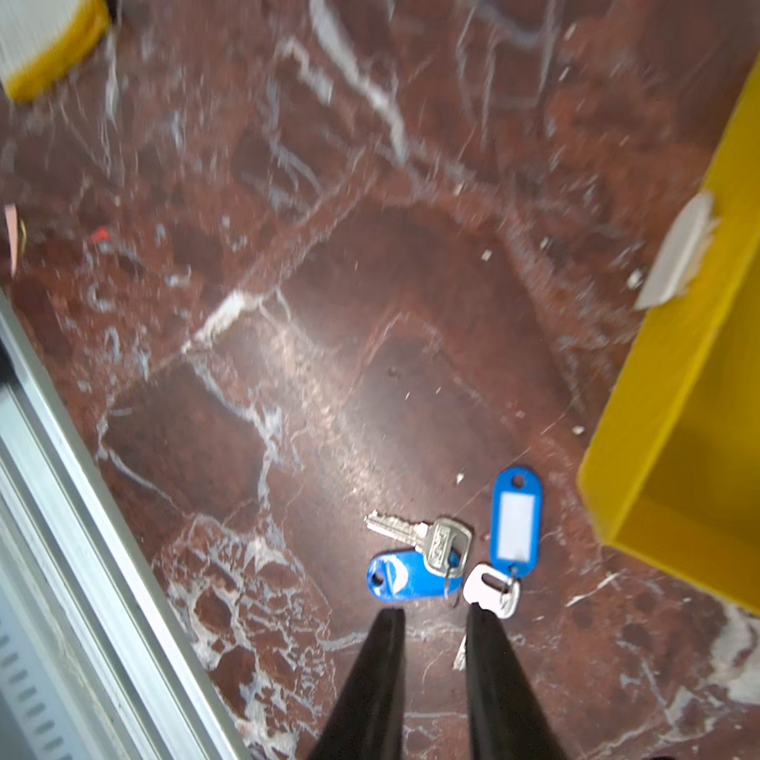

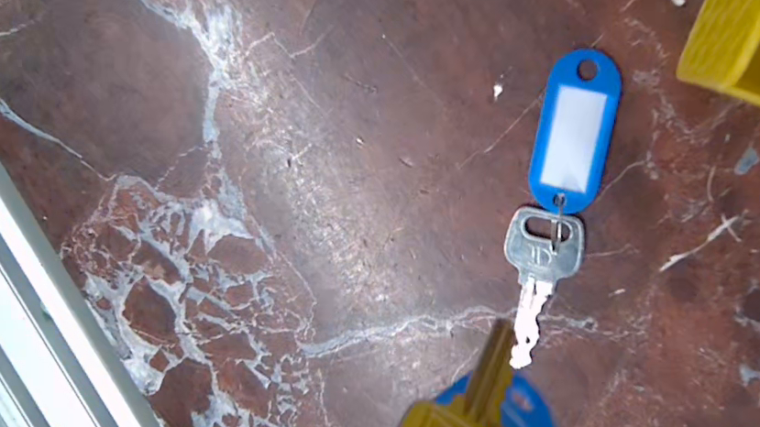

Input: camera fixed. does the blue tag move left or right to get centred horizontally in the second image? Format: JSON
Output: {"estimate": "left"}
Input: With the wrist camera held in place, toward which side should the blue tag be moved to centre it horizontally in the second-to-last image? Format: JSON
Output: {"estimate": "left"}
